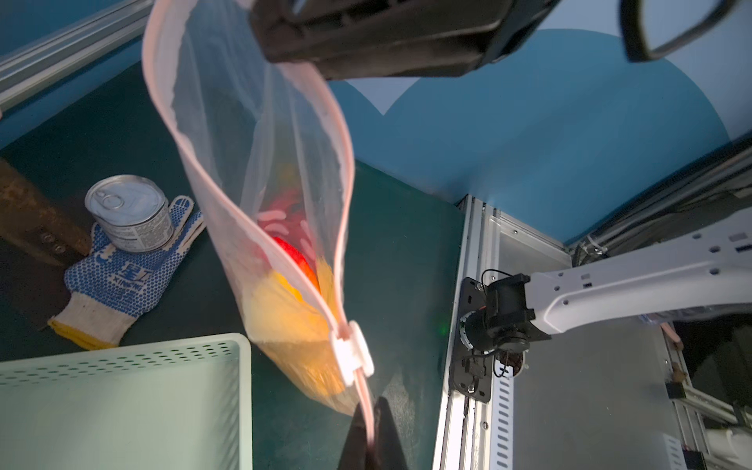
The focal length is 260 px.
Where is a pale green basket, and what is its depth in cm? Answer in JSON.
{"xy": [145, 405], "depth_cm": 29.5}
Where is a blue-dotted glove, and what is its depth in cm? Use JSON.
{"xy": [116, 282], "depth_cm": 32.5}
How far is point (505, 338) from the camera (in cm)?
36.4
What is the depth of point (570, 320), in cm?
31.2
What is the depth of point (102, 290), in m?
0.32
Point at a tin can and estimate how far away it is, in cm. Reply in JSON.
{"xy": [126, 203], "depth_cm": 31.4}
